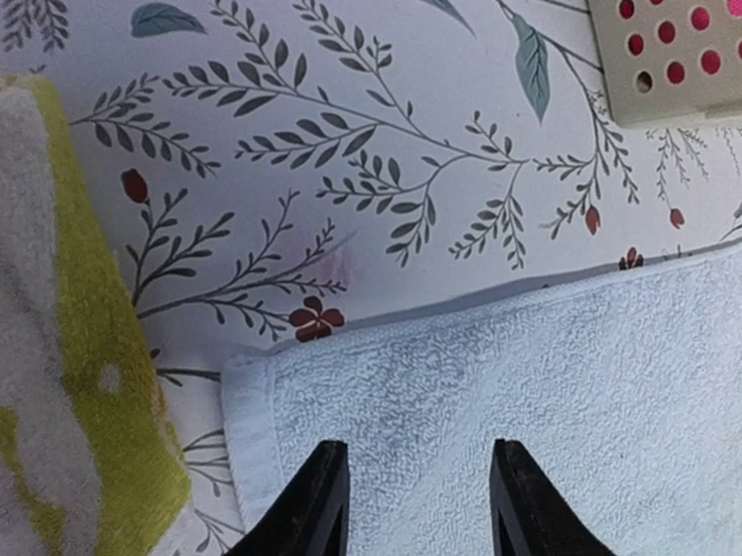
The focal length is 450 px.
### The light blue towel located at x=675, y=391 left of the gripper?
nope

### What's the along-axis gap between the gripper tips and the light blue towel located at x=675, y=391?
7.6 centimetres

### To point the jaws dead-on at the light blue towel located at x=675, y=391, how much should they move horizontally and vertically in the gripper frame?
right: 12.7 centimetres, then down: 6.6 centimetres

